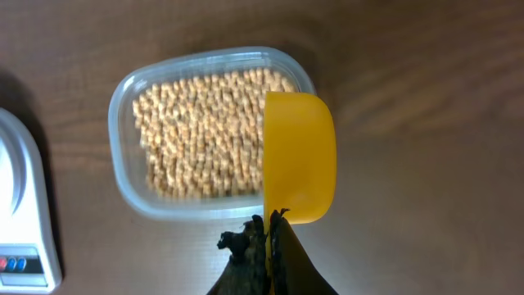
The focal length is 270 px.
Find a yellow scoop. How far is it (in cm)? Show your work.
Position in the image: (299, 129)
Opposite edges: (299, 93), (299, 223)
Apparent size = 223 - 93 = 130 px
True size ≈ 5.7 cm
Distance = focal length × true size / apparent size = 270 × 5.7 / 130 = 11.8 cm
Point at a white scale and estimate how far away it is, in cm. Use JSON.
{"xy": [29, 266], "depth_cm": 30.0}
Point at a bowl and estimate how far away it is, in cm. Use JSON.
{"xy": [241, 58], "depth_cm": 19.1}
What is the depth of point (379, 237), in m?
0.246
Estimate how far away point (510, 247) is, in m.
0.227
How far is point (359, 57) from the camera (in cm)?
23.9
